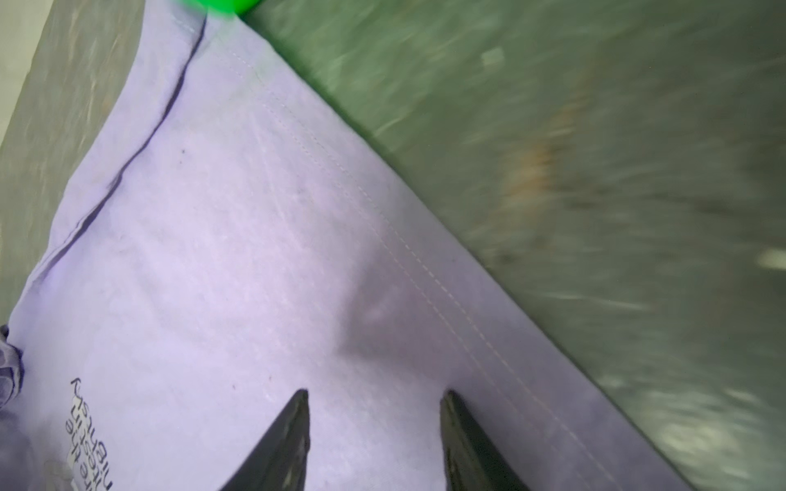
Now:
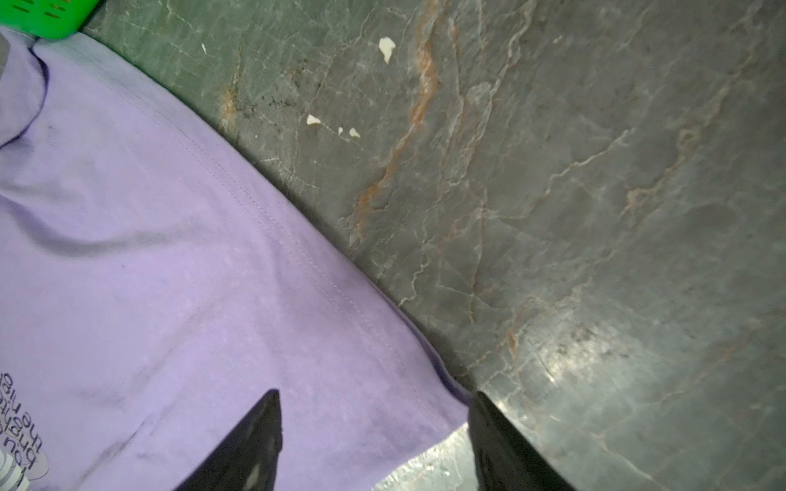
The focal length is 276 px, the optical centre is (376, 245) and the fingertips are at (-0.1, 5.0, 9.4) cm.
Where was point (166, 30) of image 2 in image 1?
[414, 17]
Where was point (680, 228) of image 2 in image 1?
out of view
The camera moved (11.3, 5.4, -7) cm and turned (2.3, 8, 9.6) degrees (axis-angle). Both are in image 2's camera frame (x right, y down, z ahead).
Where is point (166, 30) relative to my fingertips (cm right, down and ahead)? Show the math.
Match in image 1: (414, 17)
Lens distortion: small
With the camera's turn undone = (414, 17) rotated by (-2.3, -8, -9.6) degrees = (338, 35)
Parallax in x = 338 - 166 = 172 px
Pixels from centre = 338 - 376 = -38 px
Depth = (focal length × move right - pixels from centre × move ahead) / parallax = (276 × 11.3 - (-38) × (-7)) / 172 = (3118.8 - 266) / 172 = 2852.8 / 172 = 16.6 cm
Right of the camera ≈ -12.6 cm
Down from the camera ≈ -12.2 cm
Offset = (right, down, depth) - fingertips = (-12.6, -12.2, 16.6) - (-0.1, 5.0, 9.4) = (-12.5, -17.2, 7.2) cm
Would the fingertips close on that exact spot? no
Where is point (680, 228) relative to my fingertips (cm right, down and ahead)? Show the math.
Match in image 1: out of view, so can't triangulate
Depth ≈ 9.9 cm
Right of the camera = (x - centre x) × depth / focal length = (680 - 376) × 9.9 / 276 = 10.9 cm
Down from the camera = (y - centre y) × depth / focal length = (228 - 245) × 9.9 / 276 = -0.6 cm
Offset = (right, down, depth) - fingertips = (10.9, -0.6, 9.9) - (-0.1, 5.0, 9.4) = (11.0, -5.6, 0.5) cm
Would the fingertips close on that exact spot? no
